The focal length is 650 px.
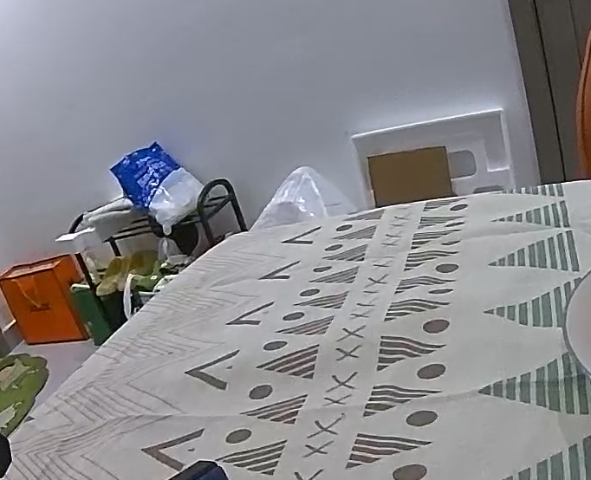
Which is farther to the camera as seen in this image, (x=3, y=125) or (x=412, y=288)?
(x=3, y=125)

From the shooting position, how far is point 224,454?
40.9 centimetres

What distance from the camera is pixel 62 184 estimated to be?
251.9 centimetres

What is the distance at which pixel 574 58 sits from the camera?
1651 millimetres

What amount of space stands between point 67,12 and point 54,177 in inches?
26.38

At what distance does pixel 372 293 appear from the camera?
53.8 centimetres

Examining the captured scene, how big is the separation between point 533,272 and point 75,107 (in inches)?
86.65

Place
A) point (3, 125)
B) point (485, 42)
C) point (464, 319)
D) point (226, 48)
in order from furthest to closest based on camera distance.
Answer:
point (3, 125), point (226, 48), point (485, 42), point (464, 319)

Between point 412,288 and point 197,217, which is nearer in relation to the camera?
point 412,288

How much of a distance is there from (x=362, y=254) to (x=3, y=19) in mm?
2275

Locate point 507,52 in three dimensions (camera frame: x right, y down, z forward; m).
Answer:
(0.580, -0.547, 1.724)

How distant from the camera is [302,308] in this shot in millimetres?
558

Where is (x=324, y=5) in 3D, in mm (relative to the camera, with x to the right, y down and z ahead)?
(64, -708, 1872)

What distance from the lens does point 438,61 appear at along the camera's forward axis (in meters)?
1.815

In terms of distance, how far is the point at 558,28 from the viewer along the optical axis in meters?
1.637

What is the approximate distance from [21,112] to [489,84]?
5.939ft

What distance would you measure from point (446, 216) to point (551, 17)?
1.274 metres

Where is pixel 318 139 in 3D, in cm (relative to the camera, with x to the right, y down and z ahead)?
(6.7, -32.2, 205.7)

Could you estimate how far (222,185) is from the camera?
2197 millimetres

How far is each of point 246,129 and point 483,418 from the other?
73.32 inches

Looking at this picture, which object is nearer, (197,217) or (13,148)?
(197,217)

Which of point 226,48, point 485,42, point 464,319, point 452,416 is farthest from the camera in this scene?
point 226,48

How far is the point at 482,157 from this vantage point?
6.061 feet
